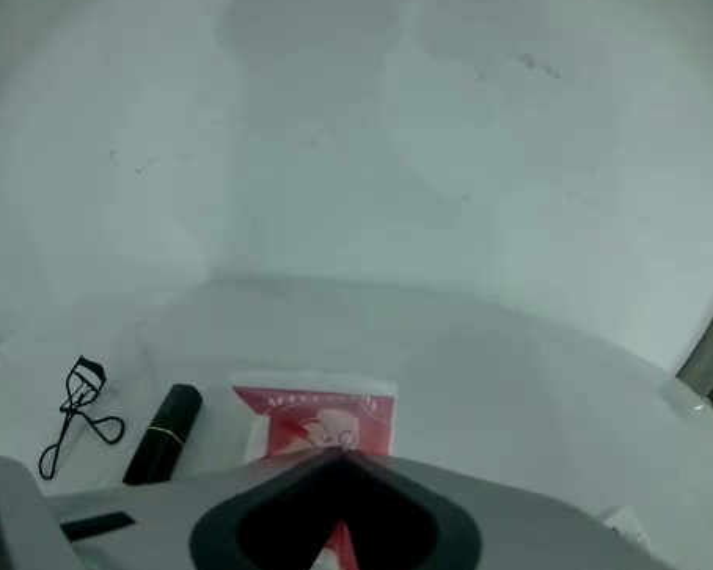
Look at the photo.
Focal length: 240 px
Can you tell if pixel (129, 354) is more than 8 cm away from the camera? Return JSON.
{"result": true}
Tell me the distance from the viewpoint to pixel (506, 226). Give it in cm. Return JSON.
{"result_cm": 28.0}
Range to pixel (530, 223)? Give it in cm. Return JSON.
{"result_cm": 27.5}
Now find how far pixel (506, 226) is from pixel (129, 354). Give it in cm. Return JSON.
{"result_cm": 45.2}
Hey, which is nearer the camera, pixel (379, 363) or pixel (330, 140)? Return JSON.
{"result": "pixel (379, 363)"}
